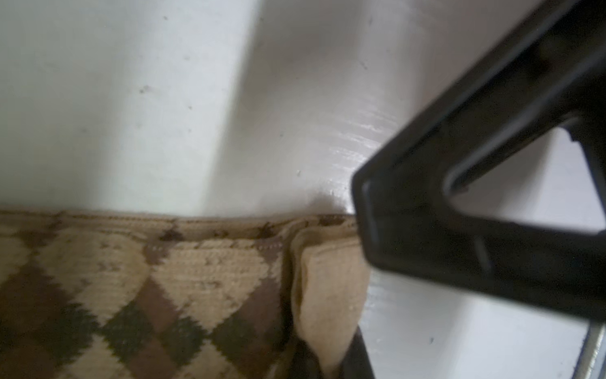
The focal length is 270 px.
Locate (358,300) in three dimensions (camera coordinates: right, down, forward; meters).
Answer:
(0.017, 0.030, 0.079)

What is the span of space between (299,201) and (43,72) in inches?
2.97

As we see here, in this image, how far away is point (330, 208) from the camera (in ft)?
0.315

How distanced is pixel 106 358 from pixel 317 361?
5.8 cm

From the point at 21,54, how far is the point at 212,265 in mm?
70

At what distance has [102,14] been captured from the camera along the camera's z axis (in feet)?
0.255

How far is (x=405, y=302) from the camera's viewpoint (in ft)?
0.352

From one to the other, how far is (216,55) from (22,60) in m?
0.047

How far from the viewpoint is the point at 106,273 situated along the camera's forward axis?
0.079 metres

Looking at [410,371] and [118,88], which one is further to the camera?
[410,371]

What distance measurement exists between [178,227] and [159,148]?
0.073 ft

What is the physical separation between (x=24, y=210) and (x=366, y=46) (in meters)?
0.109

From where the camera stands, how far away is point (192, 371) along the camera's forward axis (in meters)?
0.086

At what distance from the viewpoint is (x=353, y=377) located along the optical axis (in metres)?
0.068

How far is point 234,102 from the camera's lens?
0.282 ft

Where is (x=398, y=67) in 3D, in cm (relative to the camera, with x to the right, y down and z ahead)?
(3.4, -4.1, 9.3)

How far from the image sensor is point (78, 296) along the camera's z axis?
0.078m

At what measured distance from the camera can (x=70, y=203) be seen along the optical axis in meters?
0.083

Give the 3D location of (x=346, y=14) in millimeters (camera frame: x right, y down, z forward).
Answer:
(15, -54, 88)

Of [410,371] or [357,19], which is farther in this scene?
[410,371]
